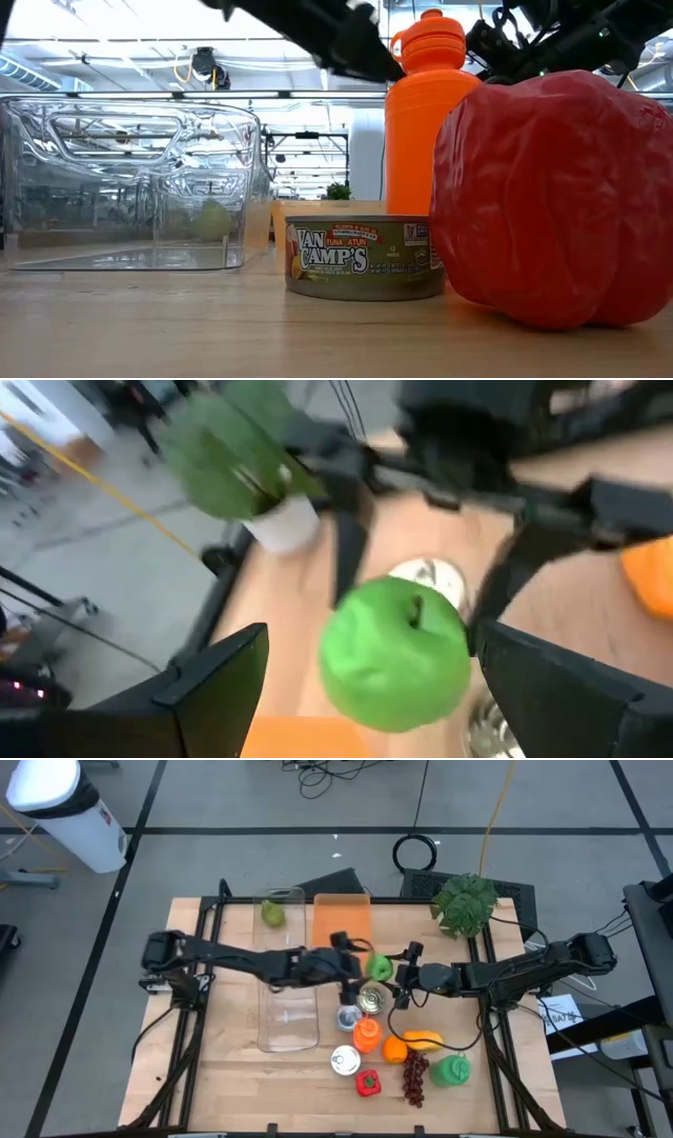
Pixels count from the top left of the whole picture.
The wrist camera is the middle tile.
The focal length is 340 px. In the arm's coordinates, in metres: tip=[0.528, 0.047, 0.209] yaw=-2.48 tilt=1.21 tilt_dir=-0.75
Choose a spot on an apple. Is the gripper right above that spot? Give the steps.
Apple: at (394, 654)
Going straight down, the gripper lands at: (409, 695)
Gap right in the picture: about -0.001 m
Gap up in the picture: about 0.013 m
Picture right, in the arm's axes = (cos(yaw), sin(yaw)) = (cos(-2.48), sin(-2.48)) = (-0.789, -0.614)
Picture up, in the arm's axes = (-sin(yaw), cos(yaw)) = (0.614, -0.789)
Move = gap right * picture right + gap up * picture up = -0.001 * (-0.789, -0.614) + 0.013 * (0.614, -0.789) = (0.009, -0.010) m
Target = tip + move = (0.528, 0.047) + (0.009, -0.010) = (0.537, 0.037) m
Distance to move = sqrt(0.009^2 + (-0.010)^2) = 0.013 m
Lined up (within 0.02 m)? 0.013 < 0.02, so yes
